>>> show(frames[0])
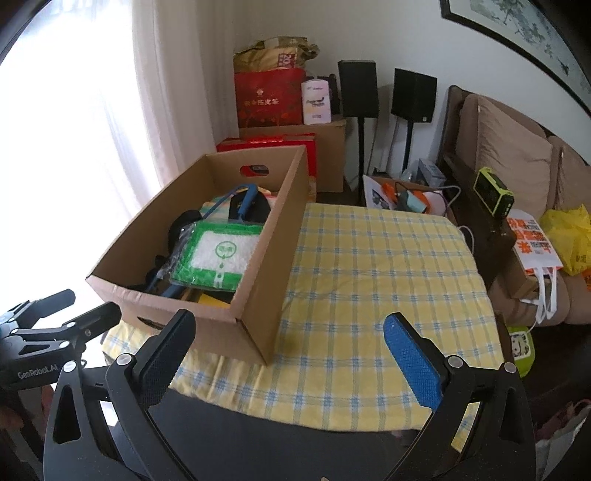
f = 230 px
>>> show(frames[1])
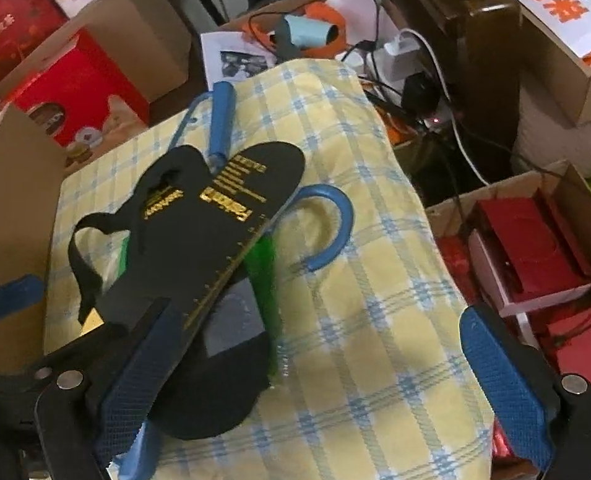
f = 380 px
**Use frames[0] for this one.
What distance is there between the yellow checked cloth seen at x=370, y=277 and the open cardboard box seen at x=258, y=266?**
They're about 19.3 cm apart.

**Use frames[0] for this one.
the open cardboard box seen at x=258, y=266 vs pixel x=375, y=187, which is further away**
Pixel x=375, y=187 is the farther one.

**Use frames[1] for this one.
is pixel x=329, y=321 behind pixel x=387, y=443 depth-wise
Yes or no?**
Yes.

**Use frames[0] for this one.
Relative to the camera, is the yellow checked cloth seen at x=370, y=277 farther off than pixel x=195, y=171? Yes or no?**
No.

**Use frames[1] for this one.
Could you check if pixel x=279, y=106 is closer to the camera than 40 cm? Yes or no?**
Yes.

